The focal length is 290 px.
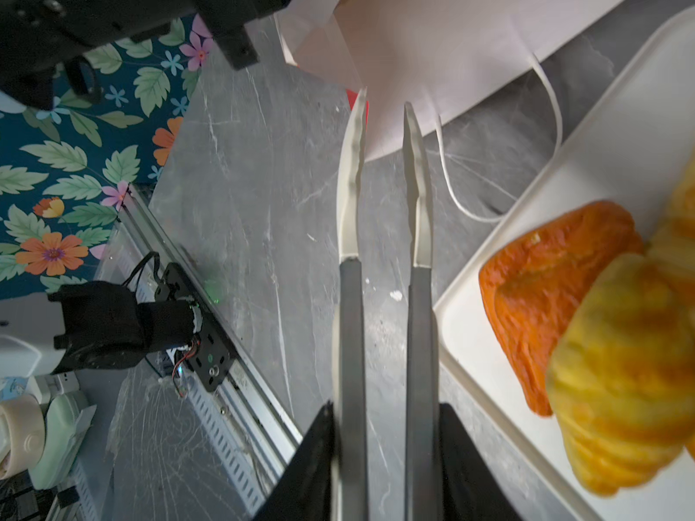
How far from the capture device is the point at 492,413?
22.6cm

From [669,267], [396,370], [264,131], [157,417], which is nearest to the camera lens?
[669,267]

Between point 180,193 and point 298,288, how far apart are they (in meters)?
0.304

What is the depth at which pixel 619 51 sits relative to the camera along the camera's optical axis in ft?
0.625

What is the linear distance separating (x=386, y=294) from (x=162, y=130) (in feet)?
1.847

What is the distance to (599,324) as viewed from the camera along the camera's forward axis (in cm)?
13.6

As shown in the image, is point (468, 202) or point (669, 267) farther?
point (468, 202)

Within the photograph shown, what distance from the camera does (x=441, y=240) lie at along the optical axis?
0.265m

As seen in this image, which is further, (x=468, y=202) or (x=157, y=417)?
(x=157, y=417)

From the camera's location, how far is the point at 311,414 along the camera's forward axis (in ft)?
1.132

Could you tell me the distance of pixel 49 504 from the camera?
0.646m

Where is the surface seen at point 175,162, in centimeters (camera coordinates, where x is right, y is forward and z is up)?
(-28.9, 53.9, 16.0)

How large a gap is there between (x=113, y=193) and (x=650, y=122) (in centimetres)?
78.9

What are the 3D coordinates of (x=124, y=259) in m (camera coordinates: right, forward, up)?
(-0.414, 0.612, 0.003)

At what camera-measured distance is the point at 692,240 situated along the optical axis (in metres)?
0.146

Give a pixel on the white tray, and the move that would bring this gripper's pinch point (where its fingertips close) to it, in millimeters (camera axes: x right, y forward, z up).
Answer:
[472, 352], offset (98, 148, -26)

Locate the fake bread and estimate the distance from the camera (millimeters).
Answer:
(625, 361), 126 millimeters

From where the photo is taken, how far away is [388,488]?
28.7 centimetres

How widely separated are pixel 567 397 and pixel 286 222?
0.327 metres
